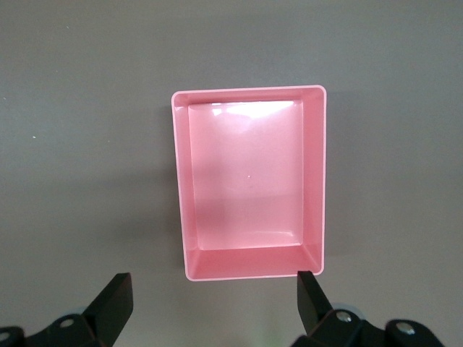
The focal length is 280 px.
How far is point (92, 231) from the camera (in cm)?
57.4
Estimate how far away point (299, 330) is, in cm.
62.2
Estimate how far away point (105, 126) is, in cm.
53.5
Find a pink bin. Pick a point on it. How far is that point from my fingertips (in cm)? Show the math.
Where the fingertips would meet: at (214, 276), depth: about 16.4 cm
Pink bin: at (319, 180), depth: about 47.4 cm
Forward = object depth - fingertip depth = 47.4 - 16.4 = 31.0 cm
Right of the fingertips: about 15.7 cm
Down from the fingertips: about -5.0 cm
Distance = sqrt(forward^2 + right^2 + down^2) = sqrt(31.0^2 + 15.7^2 + (-5.0)^2) = 35.1 cm
